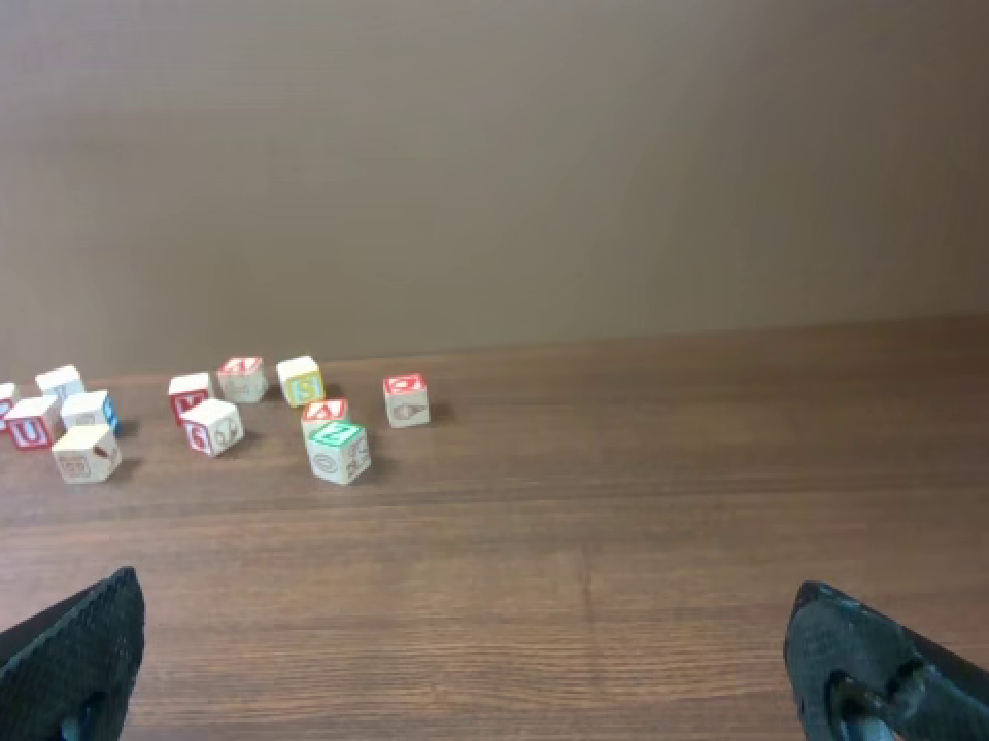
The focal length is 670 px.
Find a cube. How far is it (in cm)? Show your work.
Location: (85, 451)
Opposite edges: (76, 427), (98, 481)
Apparent span = sqrt((98 - 76)**2 + (481 - 427)**2) = 58 px
Actual span ~ 4.1 cm
Depth = focal length * actual span / apparent span = 670 * 4.1 / 58 = 47.4 cm
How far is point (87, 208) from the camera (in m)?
0.578
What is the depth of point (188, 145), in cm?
55.5
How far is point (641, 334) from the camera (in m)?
0.634
